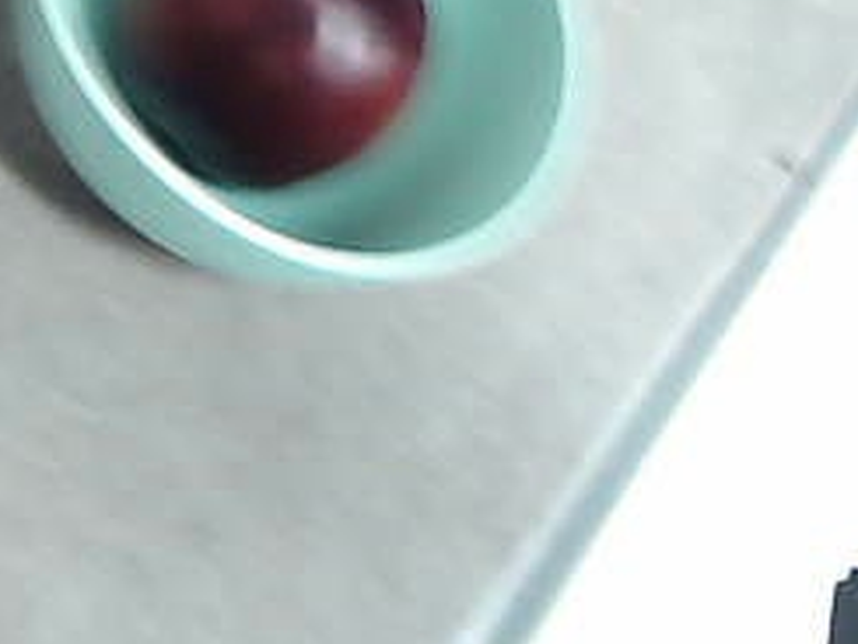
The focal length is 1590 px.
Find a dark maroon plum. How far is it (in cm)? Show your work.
Position in the image: (278, 29)
Opposite edges: (139, 68), (427, 7)
Apparent size = √((427 − 139)² + (68 − 7)²) = 294 px
Real size ≈ 5.9 cm
Depth = focal length × real size / apparent size = 1590 × 5.9 / 294 = 31.9 cm
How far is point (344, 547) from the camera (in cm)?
33.2
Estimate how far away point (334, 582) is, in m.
0.328
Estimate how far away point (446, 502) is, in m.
0.348
